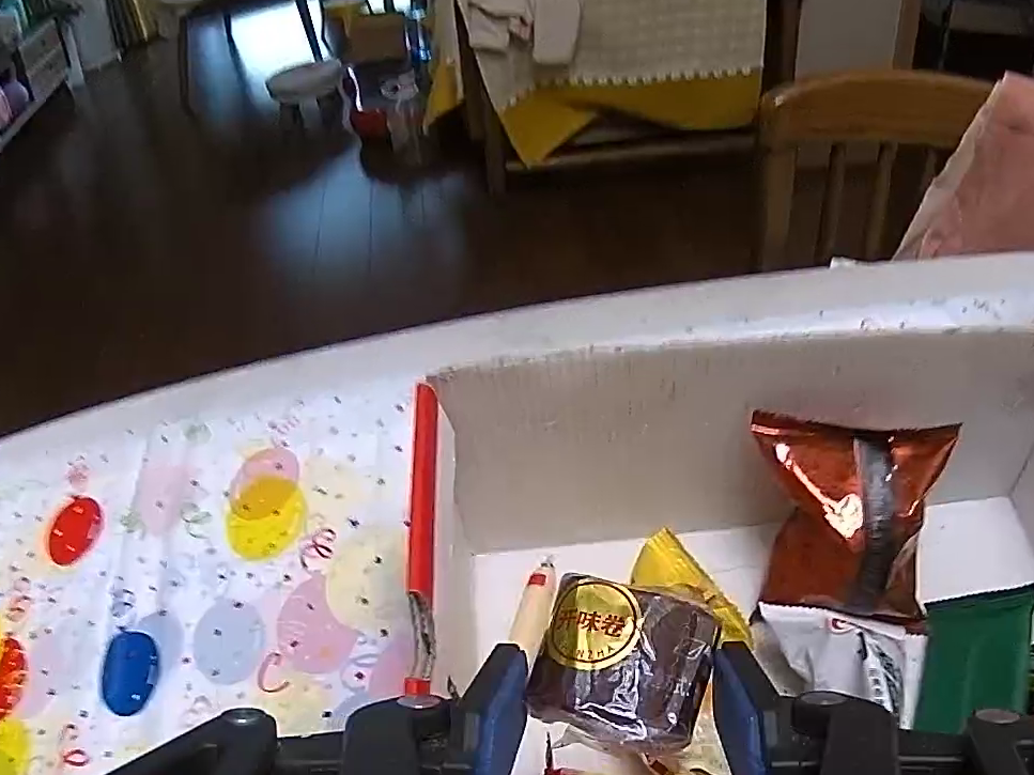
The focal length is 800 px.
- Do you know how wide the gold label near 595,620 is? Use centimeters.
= 1.7
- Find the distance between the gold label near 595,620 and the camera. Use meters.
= 0.149
